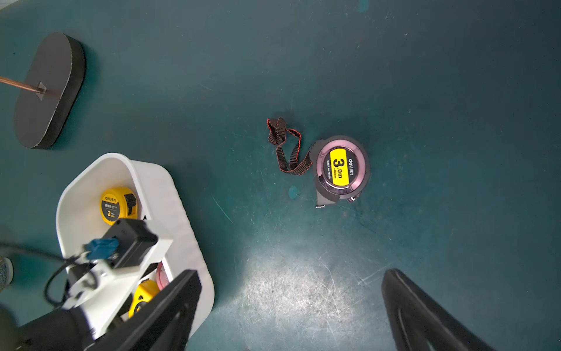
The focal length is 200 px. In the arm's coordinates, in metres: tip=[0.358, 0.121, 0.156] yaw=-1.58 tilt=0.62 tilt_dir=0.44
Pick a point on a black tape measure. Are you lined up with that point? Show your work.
Black tape measure: at (337, 156)
Going straight down, the gripper lands at: (321, 228)
Gap right in the picture ≈ 0.021 m
Gap up in the picture ≈ 0.073 m
Picture right, in the arm's axes = (cos(yaw), sin(yaw)) = (cos(-1.58), sin(-1.58)) = (-0.009, -1.000)
Picture up, in the arm's axes = (-sin(yaw), cos(yaw)) = (1.000, -0.009)
Move = gap right · picture right + gap up · picture up = 0.021 · (-0.009, -1.000) + 0.073 · (1.000, -0.009) = (0.073, -0.022) m
Target = tip + move = (0.358, 0.121) + (0.073, -0.022) = (0.431, 0.099) m
Distance to move = √(0.073² + (-0.022)²) = 0.076 m
Lined up (within 0.02 m)? 0.076 ≥ 0.02, so no
